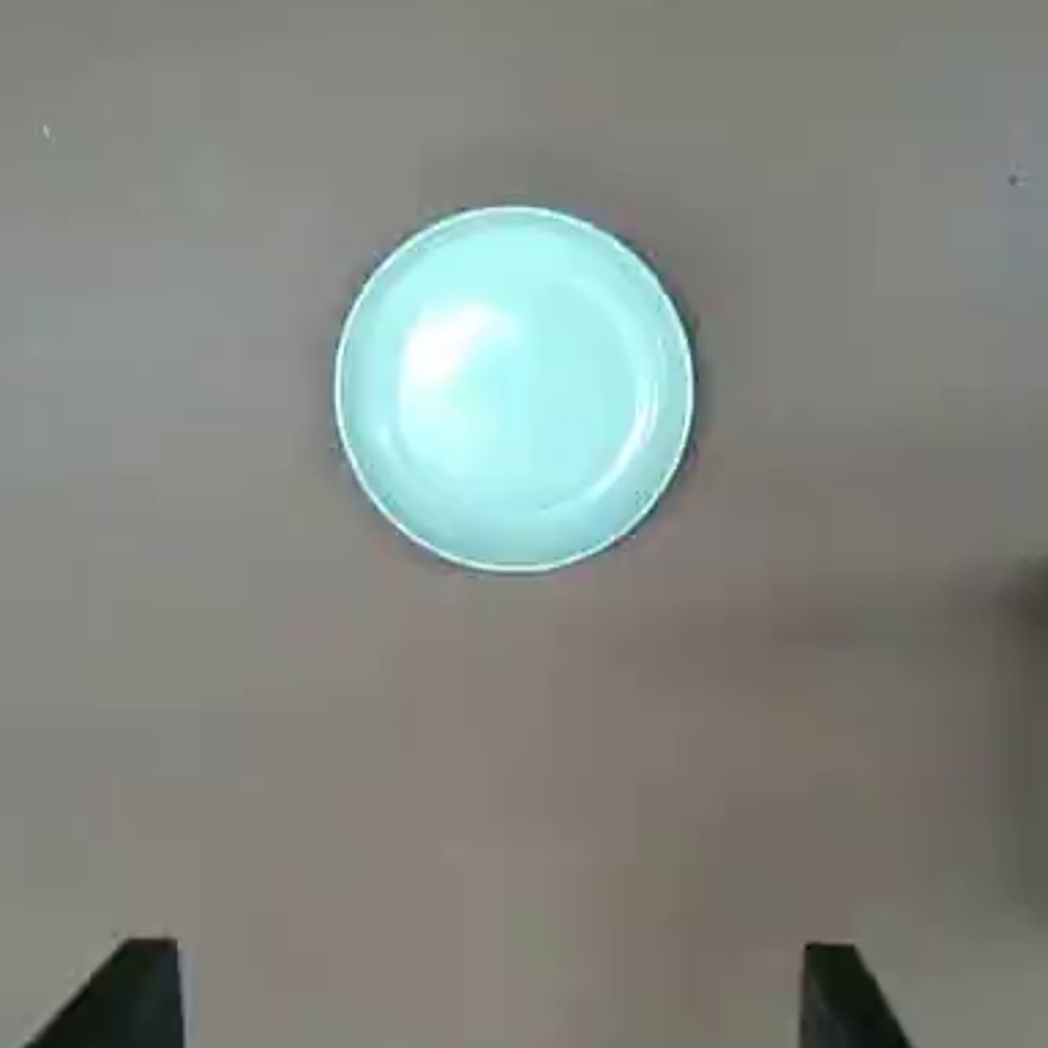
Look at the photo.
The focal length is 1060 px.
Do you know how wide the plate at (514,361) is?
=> 19.8 centimeters.
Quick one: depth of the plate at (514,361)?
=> 60.3 centimeters.
